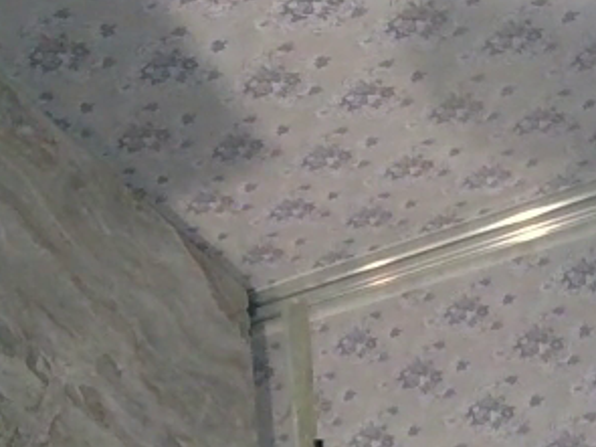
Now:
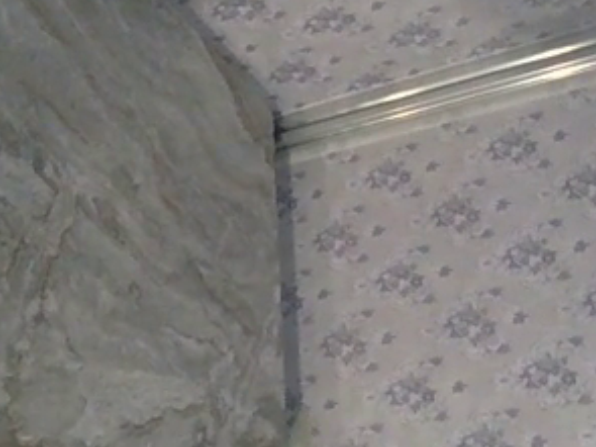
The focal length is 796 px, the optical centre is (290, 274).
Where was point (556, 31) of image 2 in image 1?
[495, 207]
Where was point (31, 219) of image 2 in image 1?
[24, 410]
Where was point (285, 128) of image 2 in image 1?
[259, 303]
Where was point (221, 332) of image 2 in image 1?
out of view
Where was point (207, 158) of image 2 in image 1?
[184, 339]
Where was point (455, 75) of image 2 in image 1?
[410, 249]
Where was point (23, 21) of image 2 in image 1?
[18, 237]
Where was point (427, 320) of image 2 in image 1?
out of view
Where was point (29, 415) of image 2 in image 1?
out of view
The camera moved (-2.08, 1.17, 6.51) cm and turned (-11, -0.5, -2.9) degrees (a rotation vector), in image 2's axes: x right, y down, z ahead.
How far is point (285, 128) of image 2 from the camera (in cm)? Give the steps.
In image 1: (259, 303)
Lens distortion: small
Without the rotation = (259, 303) rotated by (11, 0.5, 2.9) degrees = (268, 148)
Parallax in y = 148 - 128 = 20 px
Pixels from centre = 148 - 274 = -126 px
Depth = (focal length × move down - pixels from centre × move ahead) / parallax = (796 × 1.17 - (-126) × 6.51) / 20 = (931.32 - (-820.26)) / 20 = 1751.58 / 20 = 87.6 cm
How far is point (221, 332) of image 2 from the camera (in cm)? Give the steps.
In image 1: out of view, so can't triangulate
Estimated depth ≈ 63.9 cm
